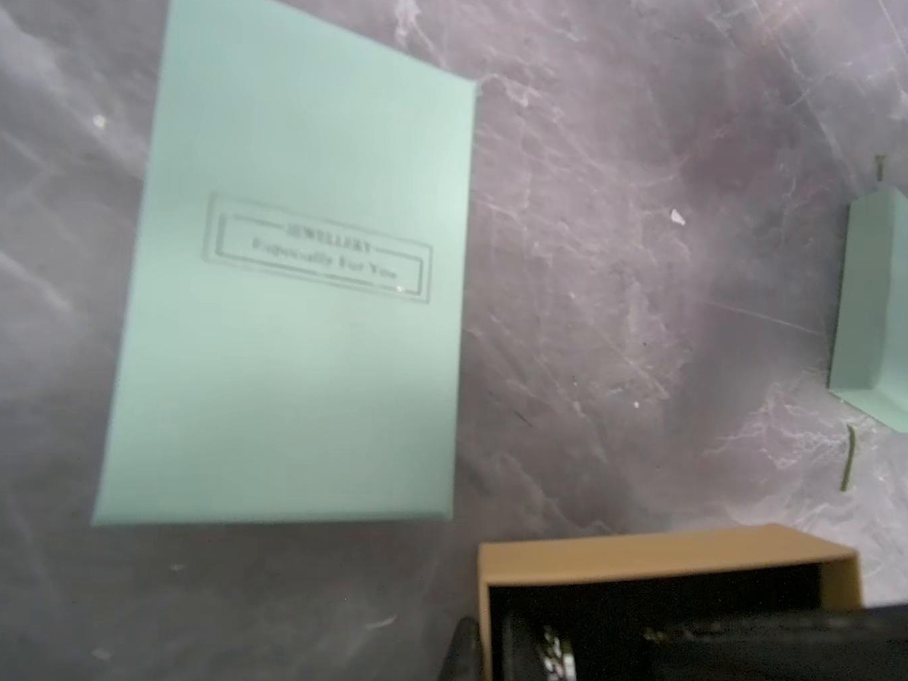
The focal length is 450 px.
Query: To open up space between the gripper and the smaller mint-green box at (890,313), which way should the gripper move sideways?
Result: left
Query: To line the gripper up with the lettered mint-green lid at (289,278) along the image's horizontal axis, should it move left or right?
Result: left
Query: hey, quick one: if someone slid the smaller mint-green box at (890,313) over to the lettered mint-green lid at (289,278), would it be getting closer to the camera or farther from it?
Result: closer
